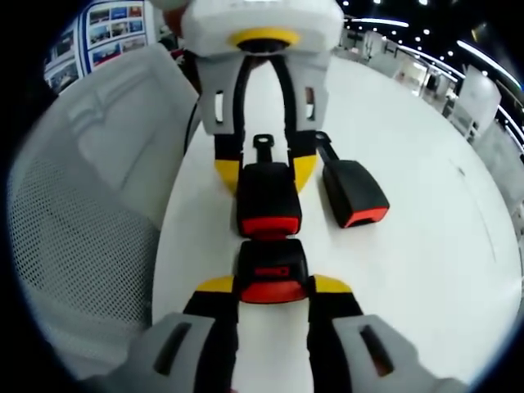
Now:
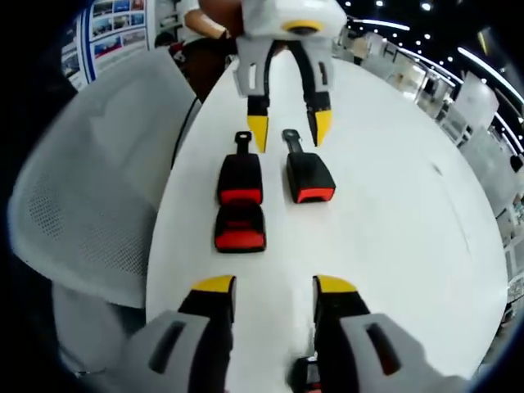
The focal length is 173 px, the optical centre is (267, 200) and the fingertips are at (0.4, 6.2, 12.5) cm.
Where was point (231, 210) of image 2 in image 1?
[259, 251]
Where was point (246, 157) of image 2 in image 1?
[271, 168]
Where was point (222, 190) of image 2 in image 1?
[243, 217]
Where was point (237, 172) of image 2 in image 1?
[261, 192]
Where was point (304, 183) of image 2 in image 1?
[355, 204]
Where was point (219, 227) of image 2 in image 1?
[244, 274]
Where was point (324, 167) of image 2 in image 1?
[372, 179]
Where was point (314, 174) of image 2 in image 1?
[364, 191]
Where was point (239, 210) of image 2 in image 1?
[270, 251]
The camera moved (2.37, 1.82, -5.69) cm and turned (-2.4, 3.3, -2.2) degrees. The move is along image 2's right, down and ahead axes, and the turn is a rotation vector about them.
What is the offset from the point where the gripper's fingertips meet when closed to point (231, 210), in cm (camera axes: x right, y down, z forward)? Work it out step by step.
In image 1: (259, 251)
Lens distortion: small
Without the rotation = (259, 251) rotated by (2.4, -3.3, 2.2) degrees = (247, 243)
Shift in y = 243 - 210 = 33 px
Pixels from centre = 243 - 200 = 43 px
Depth = (focal length · move down - pixels from centre · move ahead) / shift = (173 · 1.82 - 43 · (-5.69)) / 33 = (314.86 - (-244.67)) / 33 = 559.53 / 33 = 17.0 cm
Right of the camera = (x - centre x) · depth / focal length = (231 - 267) · 17.0 / 173 = -3.5 cm
Down from the camera = (y - centre y) · depth / focal length = (210 - 200) · 17.0 / 173 = 1.0 cm
Offset = (right, down, depth) - fingertips = (-3.5, 1.0, 17.0) - (0.4, 6.2, 12.5) = (-3.9, -5.2, 4.5) cm
Would the fingertips close on that exact spot? no
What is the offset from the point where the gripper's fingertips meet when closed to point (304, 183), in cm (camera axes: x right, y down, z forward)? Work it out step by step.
In image 1: (355, 204)
Lens distortion: too large to triangulate
Depth by eye ≈ 19.1 cm
Right of the camera = (x - centre x) · depth / focal length = (304 - 267) · 19.1 / 173 = 4.1 cm
Down from the camera = (y - centre y) · depth / focal length = (183 - 200) · 19.1 / 173 = -1.9 cm
Offset = (right, down, depth) - fingertips = (4.1, -1.9, 19.1) - (0.4, 6.2, 12.5) = (3.7, -8.1, 6.6) cm
Would the fingertips close on that exact spot? no
